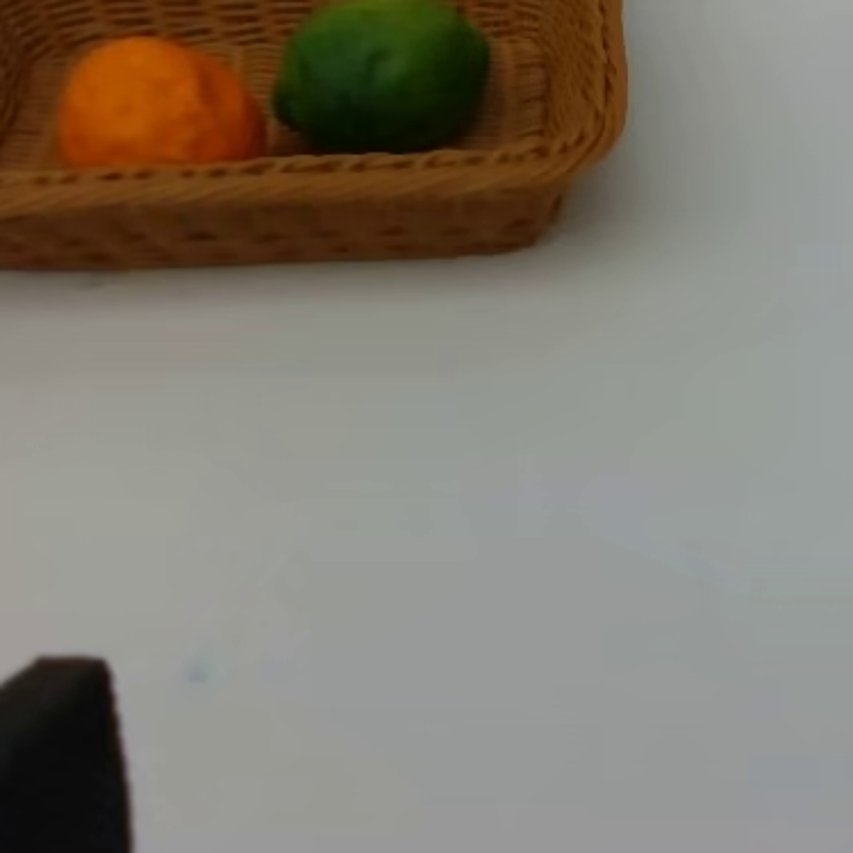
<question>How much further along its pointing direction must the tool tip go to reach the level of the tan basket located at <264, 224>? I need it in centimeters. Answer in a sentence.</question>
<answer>Moving straight along its axis, the tool tip reaches the level of the tan basket located at <264, 224> after 40.5 cm.</answer>
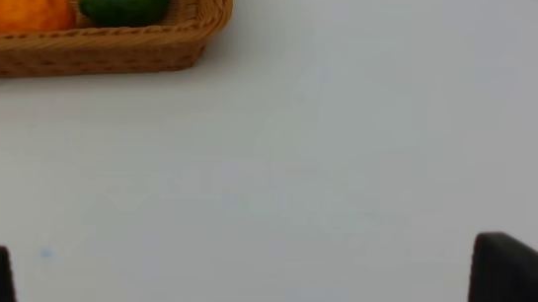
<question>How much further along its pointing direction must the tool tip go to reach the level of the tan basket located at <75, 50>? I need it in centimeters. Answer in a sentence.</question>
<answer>Moving straight along its axis, the tool tip reaches the level of the tan basket located at <75, 50> after 39.6 cm.</answer>
